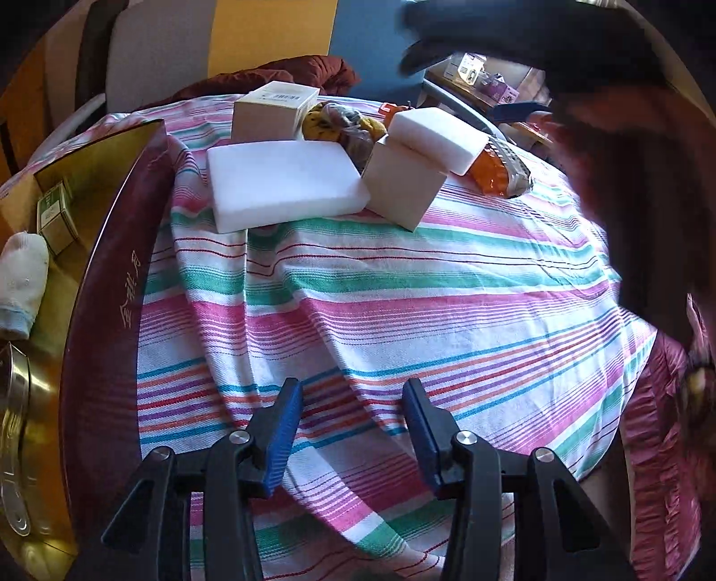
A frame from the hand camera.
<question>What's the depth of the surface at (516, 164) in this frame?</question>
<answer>approximately 24.1 cm</answer>
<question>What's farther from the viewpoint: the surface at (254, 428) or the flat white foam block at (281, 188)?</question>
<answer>the flat white foam block at (281, 188)</answer>
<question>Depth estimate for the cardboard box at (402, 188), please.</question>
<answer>approximately 16.7 cm</answer>
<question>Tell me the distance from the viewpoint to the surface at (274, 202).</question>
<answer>approximately 13.5 cm</answer>
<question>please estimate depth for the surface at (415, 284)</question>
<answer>approximately 16.3 cm</answer>
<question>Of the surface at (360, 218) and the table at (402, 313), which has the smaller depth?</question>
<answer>the table at (402, 313)</answer>
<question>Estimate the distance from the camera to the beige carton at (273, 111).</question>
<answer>approximately 15.3 cm</answer>
